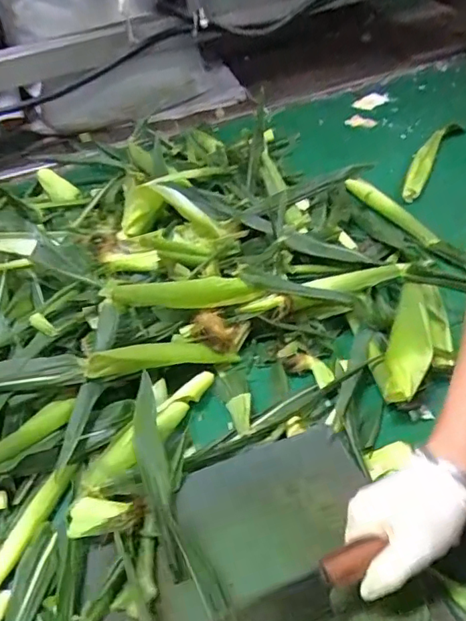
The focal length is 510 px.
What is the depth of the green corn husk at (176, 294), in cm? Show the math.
Opposite edges: (113, 301), (256, 288)
Physical size ≈ 17.7 cm
Apparent size = sqrt((256 - 113)^2 + (301 - 288)^2) = 144 px
Distance = focal length * physical size / apparent size = 510 * 17.7 / 144 = 62.7 cm
